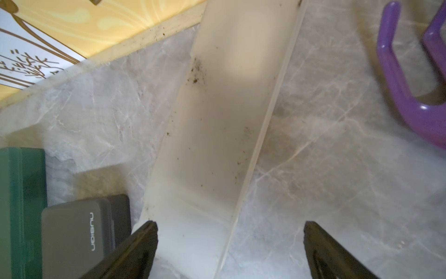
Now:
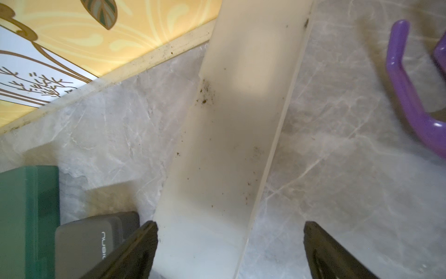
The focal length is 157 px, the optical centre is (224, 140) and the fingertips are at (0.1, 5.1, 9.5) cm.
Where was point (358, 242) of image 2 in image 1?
[342, 221]
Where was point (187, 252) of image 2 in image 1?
[177, 232]
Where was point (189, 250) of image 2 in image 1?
[178, 229]
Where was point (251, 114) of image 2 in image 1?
[243, 94]
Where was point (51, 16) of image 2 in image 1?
out of view
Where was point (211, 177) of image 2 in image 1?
[201, 158]
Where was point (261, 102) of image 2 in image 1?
[252, 82]
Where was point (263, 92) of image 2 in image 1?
[255, 73]
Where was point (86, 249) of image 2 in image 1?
[74, 230]
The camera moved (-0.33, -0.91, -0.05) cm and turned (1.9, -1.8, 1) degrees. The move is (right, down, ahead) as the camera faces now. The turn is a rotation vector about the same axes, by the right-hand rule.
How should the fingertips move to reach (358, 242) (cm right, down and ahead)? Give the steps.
Same point in image 1: (342, 221)
Lens distortion: small
With the camera's turn undone = (342, 221) rotated by (-1.9, 1.8, -1) degrees = (354, 228)
Shift in y = 228 - 242 = -14 px
Pixels from centre = 228 - 140 = 88 px
Depth = (focal length · move down - pixels from centre · move ahead) / shift = (157 · (-0.91) - 88 · (-0.05)) / (-14) = (-142.87 - (-4.4)) / (-14) = -138.47 / (-14) = 9.9 cm
Right of the camera ≈ 8.5 cm
Down from the camera ≈ 6.1 cm
Offset = (right, down, depth) - fingertips = (8.5, 6.1, 9.9) - (0.1, 5.1, 9.5) = (8.4, 1.0, 0.4) cm
Between the fingers? no
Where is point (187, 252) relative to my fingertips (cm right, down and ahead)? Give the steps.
Same point in image 1: (177, 232)
Lens distortion: small, but non-square pixels can throw off triangulation
Depth by eye ≈ 11.3 cm
Right of the camera ≈ -2.7 cm
Down from the camera ≈ 7.6 cm
Offset = (right, down, depth) - fingertips = (-2.7, 7.6, 11.3) - (0.1, 5.1, 9.5) = (-2.8, 2.5, 1.8) cm
Between the fingers? no
